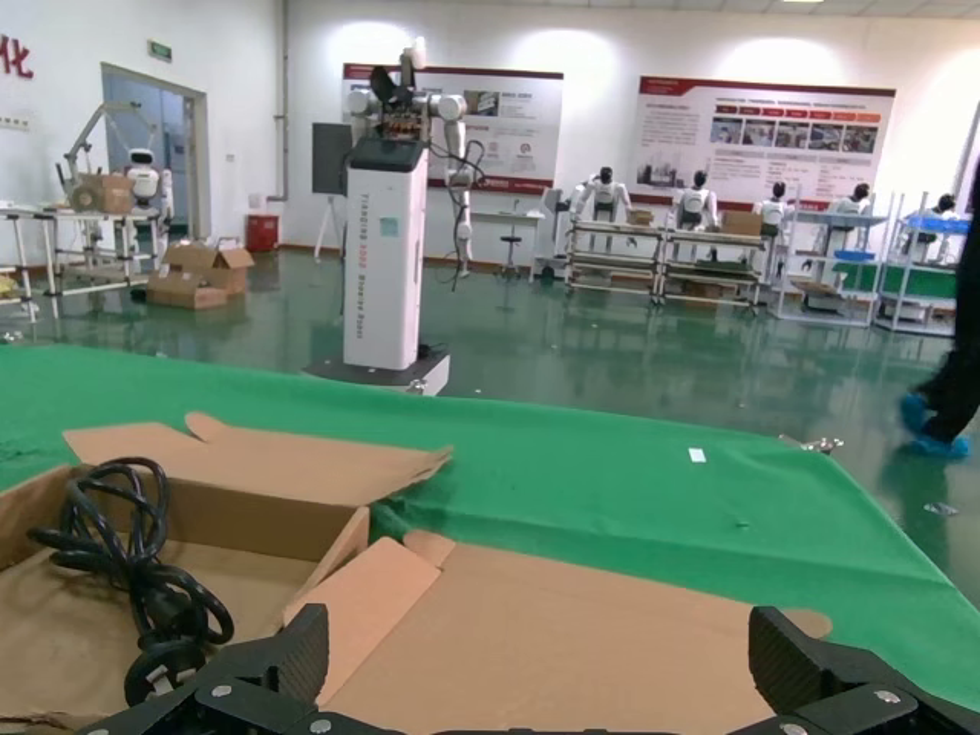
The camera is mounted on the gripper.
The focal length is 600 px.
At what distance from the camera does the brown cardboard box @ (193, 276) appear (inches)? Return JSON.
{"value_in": 187.0}
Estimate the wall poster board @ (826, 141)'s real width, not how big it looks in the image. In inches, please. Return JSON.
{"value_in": 45.1}
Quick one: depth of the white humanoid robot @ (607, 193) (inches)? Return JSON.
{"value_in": 249.8}
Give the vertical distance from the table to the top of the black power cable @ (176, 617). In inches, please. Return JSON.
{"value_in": 2.4}
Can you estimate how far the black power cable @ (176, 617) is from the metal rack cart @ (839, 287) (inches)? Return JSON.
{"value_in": 264.1}
